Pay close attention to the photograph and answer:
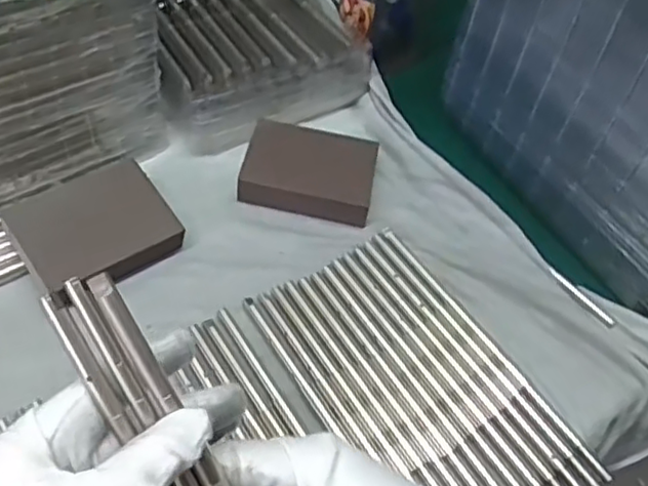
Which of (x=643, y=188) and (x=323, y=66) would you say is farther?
(x=323, y=66)

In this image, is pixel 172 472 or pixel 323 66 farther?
pixel 323 66

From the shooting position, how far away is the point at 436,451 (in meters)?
0.394

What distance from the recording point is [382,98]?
0.568 metres

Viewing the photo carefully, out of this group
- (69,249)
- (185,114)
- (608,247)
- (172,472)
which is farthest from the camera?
(185,114)

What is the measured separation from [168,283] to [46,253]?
0.262 feet

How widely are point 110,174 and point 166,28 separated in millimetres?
160

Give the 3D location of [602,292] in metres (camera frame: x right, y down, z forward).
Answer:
(0.200, 0.036, 0.498)

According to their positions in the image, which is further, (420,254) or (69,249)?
(420,254)

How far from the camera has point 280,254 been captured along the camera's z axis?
0.474 metres

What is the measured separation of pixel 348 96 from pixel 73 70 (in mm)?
230

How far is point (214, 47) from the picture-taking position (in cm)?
54.6

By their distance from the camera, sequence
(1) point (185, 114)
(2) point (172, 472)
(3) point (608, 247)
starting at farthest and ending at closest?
1. (1) point (185, 114)
2. (3) point (608, 247)
3. (2) point (172, 472)

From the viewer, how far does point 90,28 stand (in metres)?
0.420

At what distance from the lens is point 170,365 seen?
10.83 inches

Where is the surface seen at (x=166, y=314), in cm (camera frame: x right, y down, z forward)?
(-10.3, 4.7, 43.7)

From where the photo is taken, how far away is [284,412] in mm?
398

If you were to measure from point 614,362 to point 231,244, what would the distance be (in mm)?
264

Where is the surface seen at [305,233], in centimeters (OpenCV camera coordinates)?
(-1.4, -0.7, 49.1)

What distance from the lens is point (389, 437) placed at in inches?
15.62

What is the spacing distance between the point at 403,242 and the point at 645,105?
0.573ft

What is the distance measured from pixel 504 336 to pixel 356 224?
12.9 centimetres

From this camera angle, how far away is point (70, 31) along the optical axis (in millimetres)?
410
